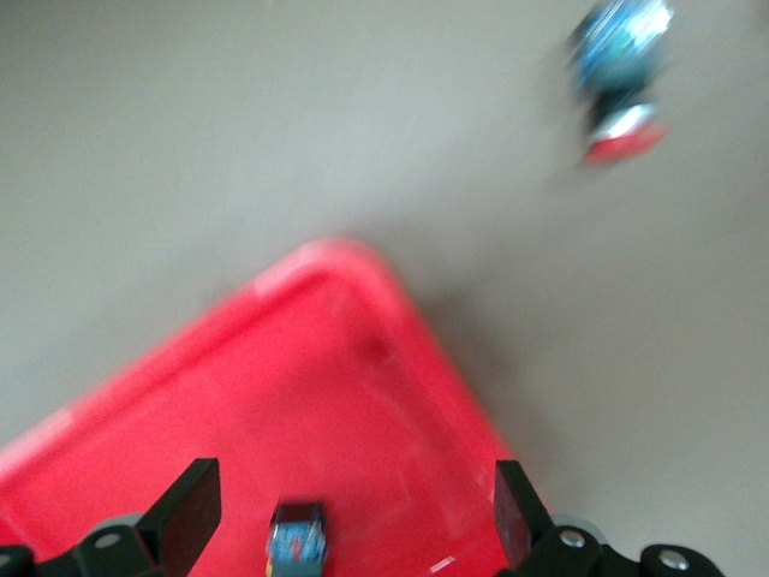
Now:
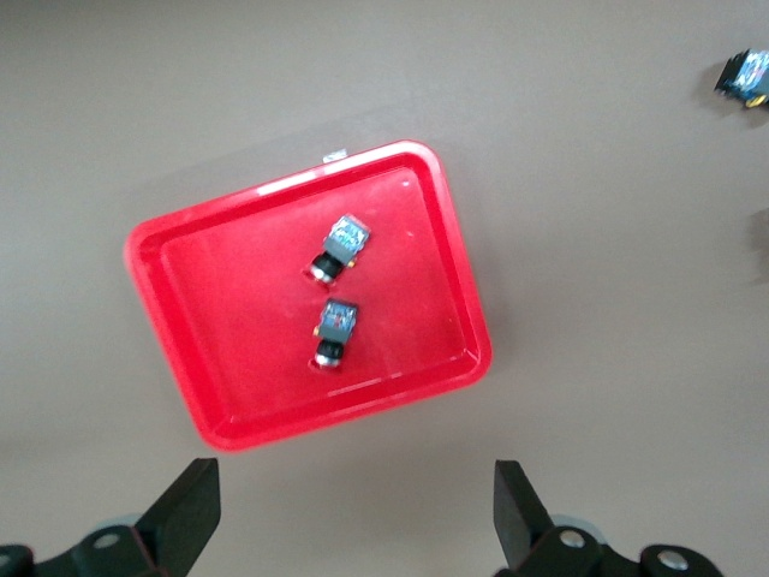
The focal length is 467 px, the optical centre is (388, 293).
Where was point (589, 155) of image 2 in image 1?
[619, 174]
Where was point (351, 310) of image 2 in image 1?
[312, 527]
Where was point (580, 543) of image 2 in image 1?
on the gripper
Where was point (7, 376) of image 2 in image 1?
out of view
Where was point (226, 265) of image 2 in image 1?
[106, 500]
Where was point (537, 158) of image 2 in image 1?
[537, 203]
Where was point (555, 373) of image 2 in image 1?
[653, 506]
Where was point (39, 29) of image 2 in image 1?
out of view
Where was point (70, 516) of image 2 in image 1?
out of view
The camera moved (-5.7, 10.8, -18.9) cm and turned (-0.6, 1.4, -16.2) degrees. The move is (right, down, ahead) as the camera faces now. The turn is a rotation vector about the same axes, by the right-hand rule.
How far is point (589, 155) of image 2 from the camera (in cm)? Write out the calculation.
In image 1: (619, 174)
Lens distortion: small
Corrected for the turn = (619, 174) rotated by (0.6, -1.4, 16.2) degrees = (630, 237)
Disparity in y = 237 - 155 = 82 px
Pixels from centre = 237 - 293 = -56 px
Depth = (focal length · move down - pixels from centre · move ahead) / disparity = (467 · 10.8 - (-56) · (-18.9)) / 82 = (5043.6 - 1058.4) / 82 = 3985.2 / 82 = 48.6 cm
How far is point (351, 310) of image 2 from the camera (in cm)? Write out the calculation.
In image 1: (312, 527)
Lens distortion: small
Corrected for the turn = (312, 527) rotated by (0.6, -1.4, 16.2) degrees = (239, 490)
Disparity in y = 490 - 310 = 180 px
Pixels from centre = 490 - 293 = 197 px
Depth = (focal length · move down - pixels from centre · move ahead) / disparity = (467 · 10.8 - 197 · (-18.9)) / 180 = (5043.6 - (-3723.3)) / 180 = 8766.9 / 180 = 48.7 cm
